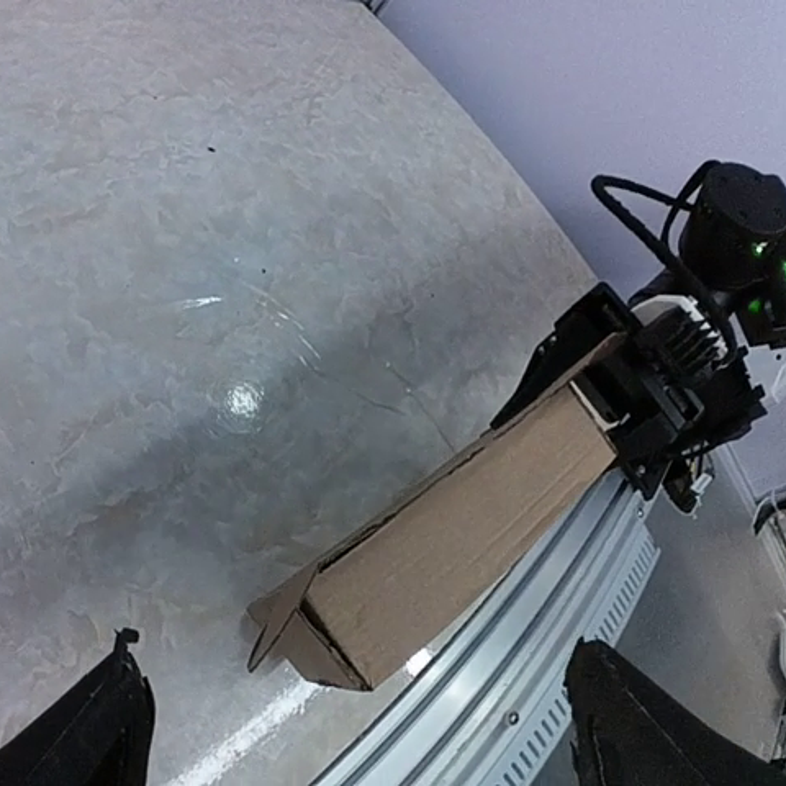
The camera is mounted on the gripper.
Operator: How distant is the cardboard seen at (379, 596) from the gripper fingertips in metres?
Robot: That's about 0.122 meters.
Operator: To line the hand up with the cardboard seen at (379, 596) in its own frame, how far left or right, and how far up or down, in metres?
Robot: Move 0.010 meters right and 0.076 meters down.
